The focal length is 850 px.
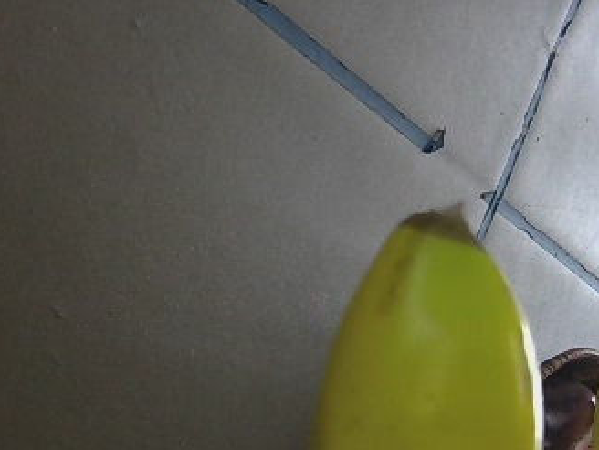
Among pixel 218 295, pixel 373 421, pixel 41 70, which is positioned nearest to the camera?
pixel 373 421

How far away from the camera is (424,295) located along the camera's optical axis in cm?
12.2

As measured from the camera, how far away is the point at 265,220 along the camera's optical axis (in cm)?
43.3

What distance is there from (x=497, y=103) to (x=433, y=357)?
462 millimetres

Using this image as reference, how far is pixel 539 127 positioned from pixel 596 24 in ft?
0.318

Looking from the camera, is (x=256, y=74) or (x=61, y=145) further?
(x=256, y=74)

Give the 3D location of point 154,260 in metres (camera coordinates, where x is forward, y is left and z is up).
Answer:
(0.389, 0.066, -0.016)

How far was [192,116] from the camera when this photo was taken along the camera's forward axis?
384 mm

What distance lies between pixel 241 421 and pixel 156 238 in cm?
12.4

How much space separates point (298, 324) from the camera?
46.9cm

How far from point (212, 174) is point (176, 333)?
0.078 m

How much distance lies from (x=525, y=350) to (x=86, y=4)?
257 mm

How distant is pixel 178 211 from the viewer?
39.1 centimetres

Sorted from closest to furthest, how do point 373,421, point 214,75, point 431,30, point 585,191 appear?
1. point 373,421
2. point 214,75
3. point 431,30
4. point 585,191

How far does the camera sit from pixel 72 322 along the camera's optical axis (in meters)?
0.365

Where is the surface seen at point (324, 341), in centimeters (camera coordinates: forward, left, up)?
(48.9, -1.4, -6.6)

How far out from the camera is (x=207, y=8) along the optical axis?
0.376 meters

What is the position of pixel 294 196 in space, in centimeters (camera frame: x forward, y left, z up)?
(44.4, 0.2, 1.5)

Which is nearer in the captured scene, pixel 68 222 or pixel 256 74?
pixel 68 222

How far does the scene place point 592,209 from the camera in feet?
2.277

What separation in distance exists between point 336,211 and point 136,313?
13.4 centimetres

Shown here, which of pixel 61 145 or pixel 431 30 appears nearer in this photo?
pixel 61 145

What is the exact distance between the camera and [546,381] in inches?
24.72
